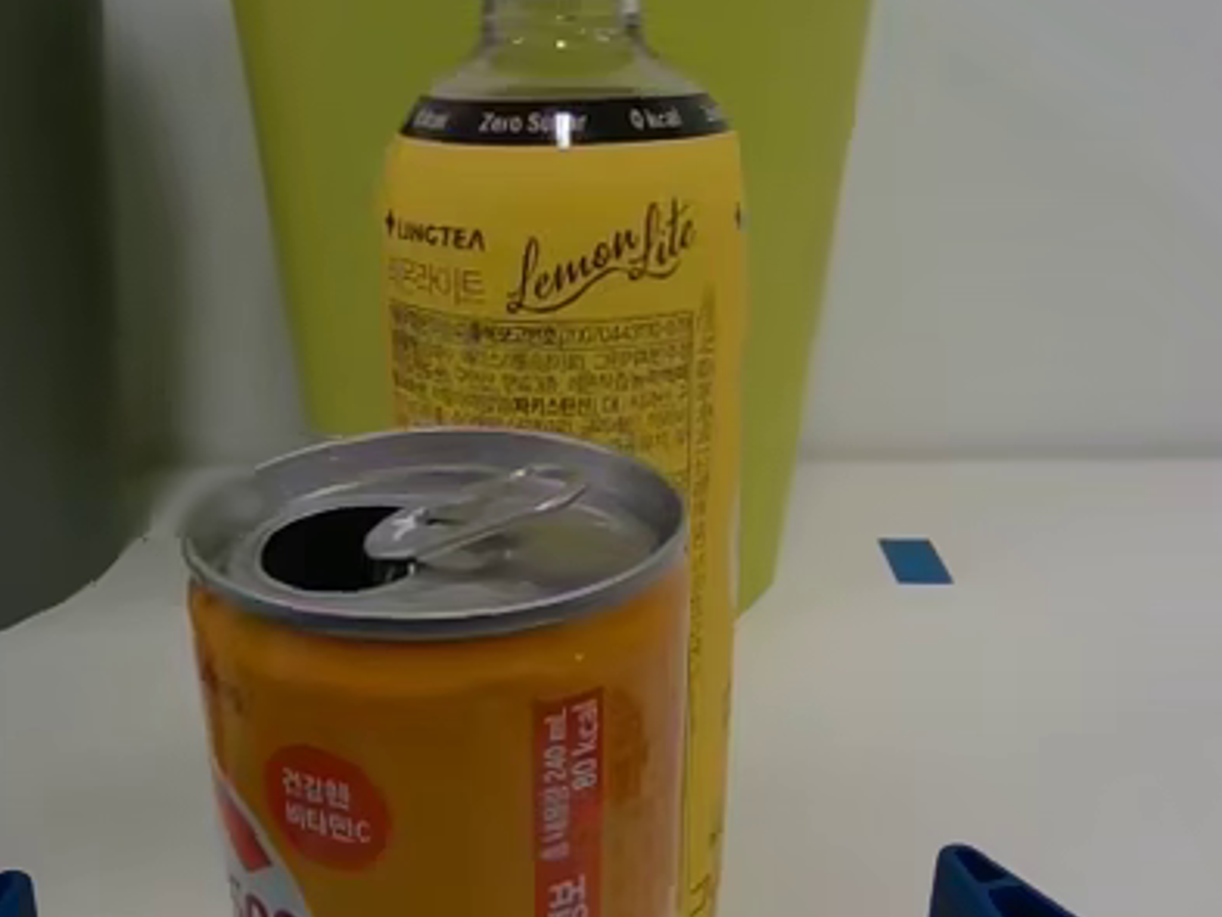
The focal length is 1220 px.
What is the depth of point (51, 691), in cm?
35.7
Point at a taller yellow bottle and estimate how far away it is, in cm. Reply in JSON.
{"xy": [561, 222], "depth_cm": 17.5}
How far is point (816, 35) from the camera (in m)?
0.315
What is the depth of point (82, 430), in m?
0.409
